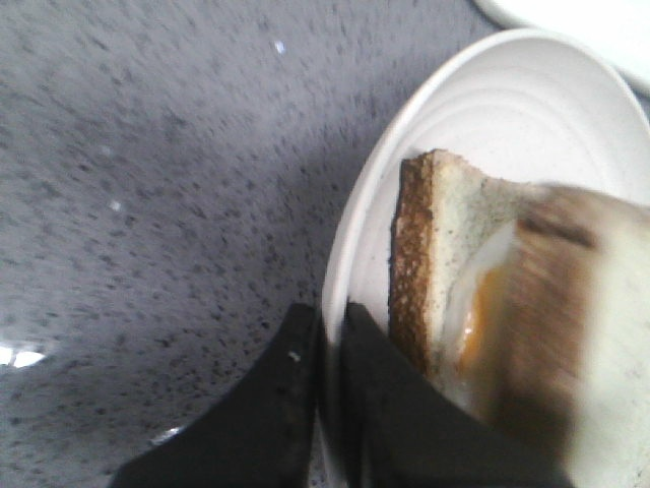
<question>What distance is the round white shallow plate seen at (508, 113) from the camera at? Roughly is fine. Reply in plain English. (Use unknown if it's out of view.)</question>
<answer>Somewhere near 178 mm.</answer>
